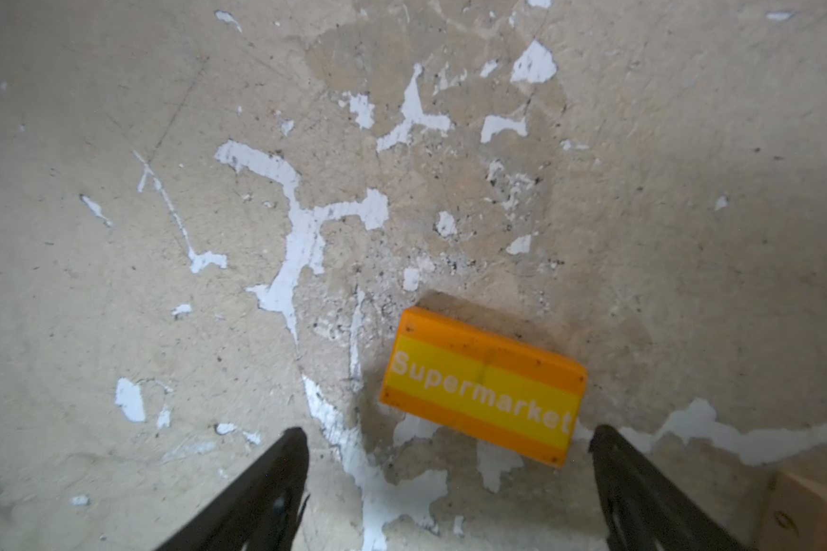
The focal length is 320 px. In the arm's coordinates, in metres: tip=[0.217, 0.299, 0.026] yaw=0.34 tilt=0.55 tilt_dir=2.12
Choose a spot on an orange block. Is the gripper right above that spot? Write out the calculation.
Orange block: pixel (485, 385)
Going straight down, the gripper lands at: (449, 423)
Gap right in the picture ≈ 0.012 m
Gap up in the picture ≈ 0.016 m
Picture right, in the arm's axes = (cos(yaw), sin(yaw)) = (cos(0.34), sin(0.34)) = (0.943, 0.333)
Picture up, in the arm's axes = (-sin(yaw), cos(yaw)) = (-0.333, 0.943)
Move = gap right · picture right + gap up · picture up = 0.012 · (0.943, 0.333) + 0.016 · (-0.333, 0.943) = (0.006, 0.019) m
Target = tip + move = (0.217, 0.299) + (0.006, 0.019) = (0.223, 0.318) m
Length of the move = √(0.006² + 0.019²) = 0.01992 m
Lined up (within 0.02 m)? 0.01992 < 0.02, so yes
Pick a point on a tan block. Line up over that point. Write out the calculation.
Tan block: pixel (812, 508)
Going straight down, the gripper lands at: (449, 423)
Gap right in the picture ≈ 0.101 m
Gap up in the picture ≈ -0.014 m
Picture right, in the arm's axes = (cos(yaw), sin(yaw)) = (cos(0.34), sin(0.34)) = (0.943, 0.333)
Picture up, in the arm's axes = (-sin(yaw), cos(yaw)) = (-0.333, 0.943)
Move = gap right · picture right + gap up · picture up = 0.101 · (0.943, 0.333) + (-0.014) · (-0.333, 0.943) = (0.100, 0.020) m
Target = tip + move = (0.217, 0.299) + (0.100, 0.020) = (0.317, 0.319) m
Length of the move = √(0.100² + 0.020²) = 0.102 m
Already lined up (within 0.02 m)? 0.102 ≥ 0.02, so no
